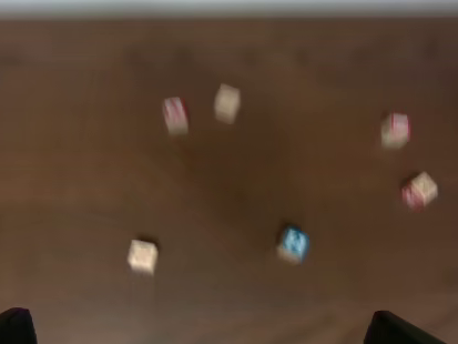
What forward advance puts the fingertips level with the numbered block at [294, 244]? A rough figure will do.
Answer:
Roughly 34 cm ahead of the tips.
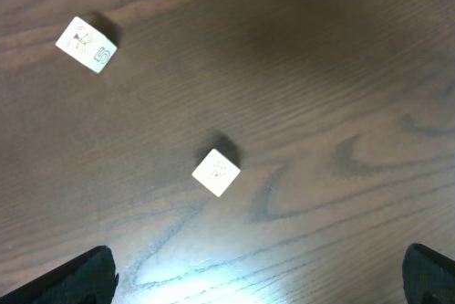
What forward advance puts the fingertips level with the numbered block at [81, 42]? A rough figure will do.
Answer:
Roughly 19 cm ahead of the tips.
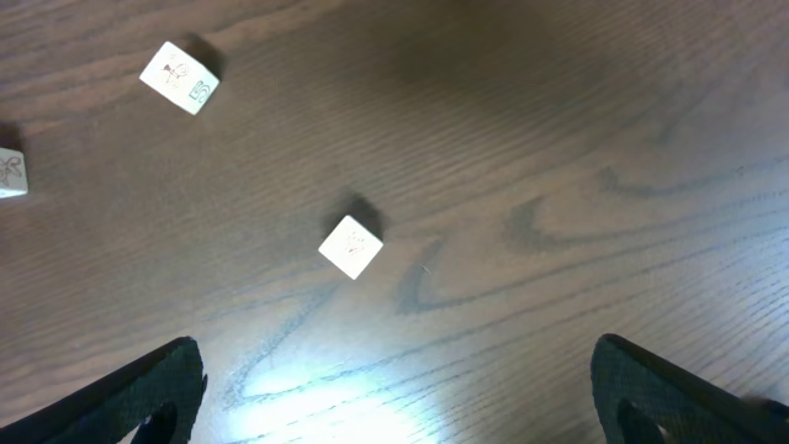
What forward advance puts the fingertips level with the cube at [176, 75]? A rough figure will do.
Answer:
Roughly 20 cm ahead of the tips.
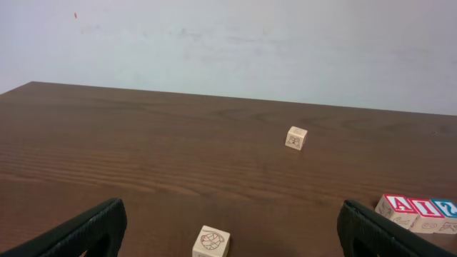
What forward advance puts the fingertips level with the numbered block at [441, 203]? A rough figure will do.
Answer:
Roughly 16 cm ahead of the tips.
